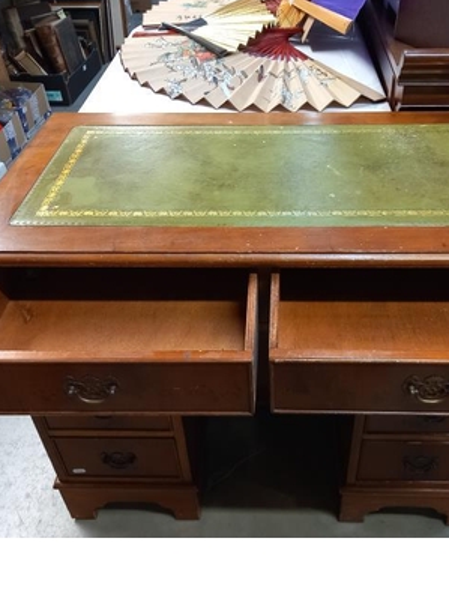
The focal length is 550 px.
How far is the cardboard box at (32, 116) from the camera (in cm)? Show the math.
Endpoints: (15, 81), (29, 139)
True size ≈ 26.2 cm
Size in pixels = √((29 - 15)² + (139 - 81)²) = 60 px
Depth = focal length × true size / size in pixels = 550 × 26.2 / 60 = 240.2 cm
